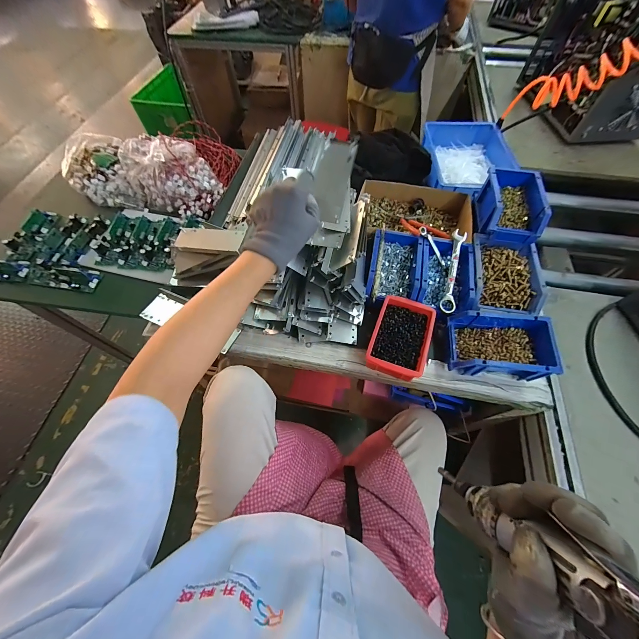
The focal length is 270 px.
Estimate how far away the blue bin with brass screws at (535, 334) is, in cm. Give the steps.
Edge pixels: (446, 342), (558, 350)
Physical size: about 20.4 cm
Size in pixels = sqrt((558 - 446)^2 + (350 - 342)^2) = 112 px
Depth = focal length * physical size / size in pixels = 270 * 20.4 / 112 = 49.2 cm
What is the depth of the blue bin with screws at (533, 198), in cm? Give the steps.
Edge pixels: (474, 207), (550, 207)
Physical size: about 16.2 cm
Size in pixels = 550 - 474 = 76 px
Depth = focal length * physical size / size in pixels = 270 * 16.2 / 76 = 57.6 cm
